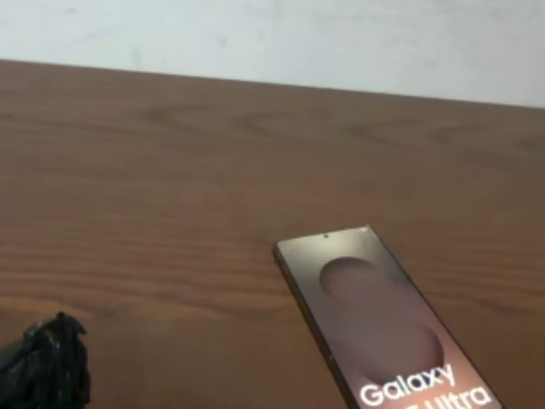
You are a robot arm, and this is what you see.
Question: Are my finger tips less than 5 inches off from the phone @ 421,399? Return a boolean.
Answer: false

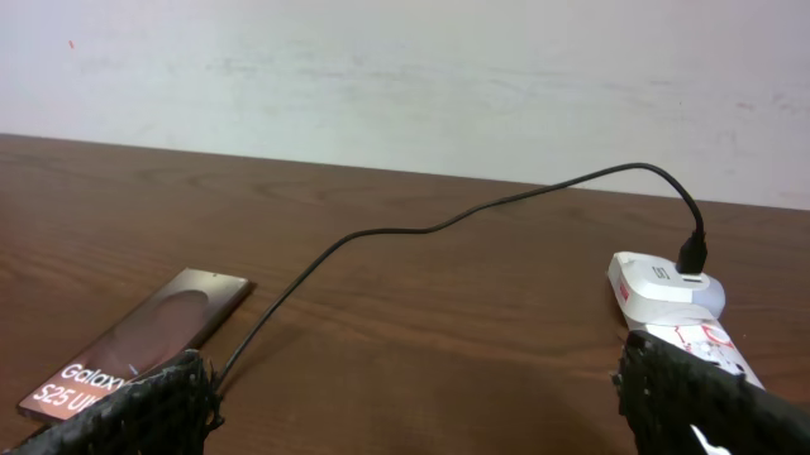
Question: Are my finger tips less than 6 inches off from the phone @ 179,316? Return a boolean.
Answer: false

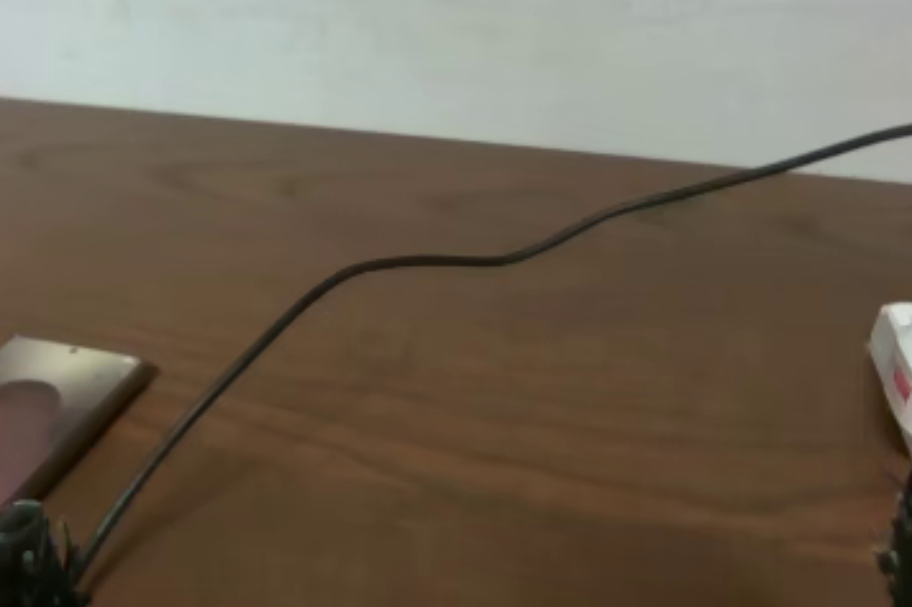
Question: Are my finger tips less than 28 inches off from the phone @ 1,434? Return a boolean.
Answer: true

